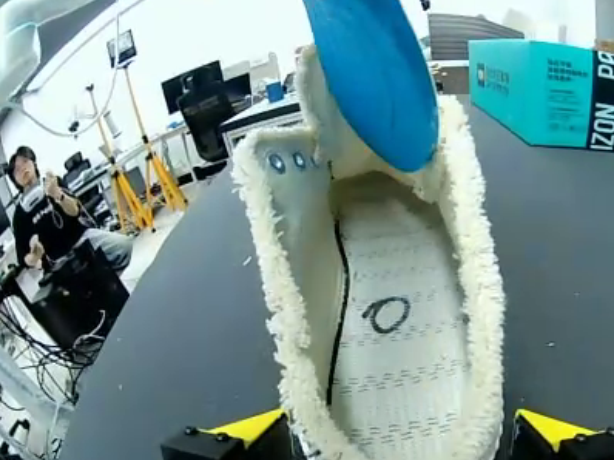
Query: How far off is the point at 259,115 from whoever took this picture (feet)? Round it. Leave out the unit.
Result: 4
Query: How far is the point at 187,170 from where the picture was taken (feet)? Round it. Leave out the unit.
Result: 12
Query: For this image, determine the depth of the point at 553,158. [feet] Round it. Leave out the unit.
Result: 1
Query: Taking 0.1 feet as the threshold, is the point at 224,440 beyond it from the camera?
Result: Yes.
Query: How far off is the point at 147,192 from whoever took this picture (feet)? Round it. Leave out the unit.
Result: 10
Query: Tell which is farther away: the point at 179,88 or the point at 583,223.
Result: point at 179,88
